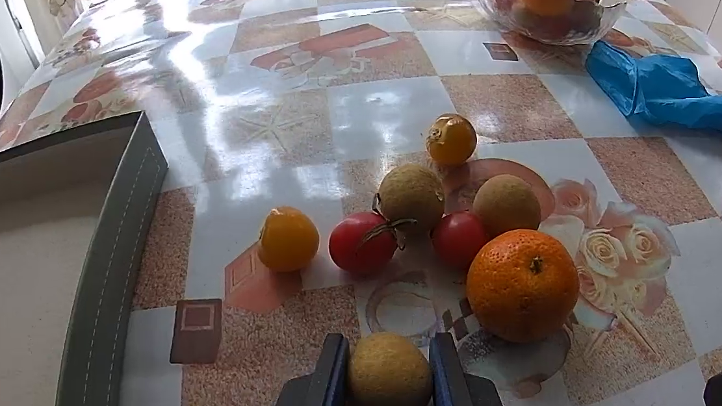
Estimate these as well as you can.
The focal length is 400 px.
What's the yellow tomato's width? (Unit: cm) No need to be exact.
2 cm.
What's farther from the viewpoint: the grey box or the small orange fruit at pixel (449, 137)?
The small orange fruit.
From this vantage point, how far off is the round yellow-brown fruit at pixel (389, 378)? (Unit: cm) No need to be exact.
10 cm.
